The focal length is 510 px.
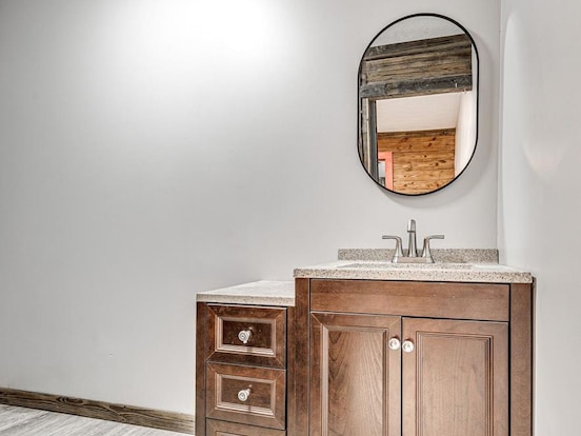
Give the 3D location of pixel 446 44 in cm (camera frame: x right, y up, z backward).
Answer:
(68, 75, -222)

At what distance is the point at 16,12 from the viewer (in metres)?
3.07

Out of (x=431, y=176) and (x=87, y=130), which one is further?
(x=87, y=130)

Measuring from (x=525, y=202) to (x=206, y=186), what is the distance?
157 centimetres

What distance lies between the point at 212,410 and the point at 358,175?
1191mm

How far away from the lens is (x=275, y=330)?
6.05ft

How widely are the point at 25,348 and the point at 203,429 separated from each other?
1656 millimetres

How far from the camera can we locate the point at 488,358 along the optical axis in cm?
158

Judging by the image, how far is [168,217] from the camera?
268 centimetres

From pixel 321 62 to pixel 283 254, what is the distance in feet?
3.06

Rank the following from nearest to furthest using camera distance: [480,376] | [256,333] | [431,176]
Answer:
1. [480,376]
2. [256,333]
3. [431,176]

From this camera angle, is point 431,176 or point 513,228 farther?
point 431,176

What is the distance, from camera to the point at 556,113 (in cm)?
117

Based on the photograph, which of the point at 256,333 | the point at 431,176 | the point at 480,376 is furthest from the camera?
the point at 431,176

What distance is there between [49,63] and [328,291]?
228 centimetres

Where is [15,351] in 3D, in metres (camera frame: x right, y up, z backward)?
(-1.65, -0.80, -3.03)

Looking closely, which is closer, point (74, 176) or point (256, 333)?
point (256, 333)

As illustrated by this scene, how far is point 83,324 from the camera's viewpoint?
2.88 meters

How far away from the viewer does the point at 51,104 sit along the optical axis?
2973mm

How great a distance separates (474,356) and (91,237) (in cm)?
215

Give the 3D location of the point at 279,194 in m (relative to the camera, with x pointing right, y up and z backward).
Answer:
(-0.05, 0.12, -2.48)

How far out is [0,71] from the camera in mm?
3108

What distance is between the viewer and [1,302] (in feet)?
10.1
